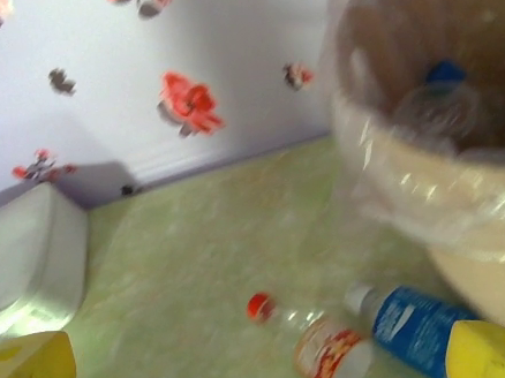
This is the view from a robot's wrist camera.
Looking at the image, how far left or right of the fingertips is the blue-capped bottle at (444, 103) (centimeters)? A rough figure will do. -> right: 12 centimeters
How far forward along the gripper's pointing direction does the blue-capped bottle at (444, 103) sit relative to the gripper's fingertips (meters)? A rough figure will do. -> 0.21 meters
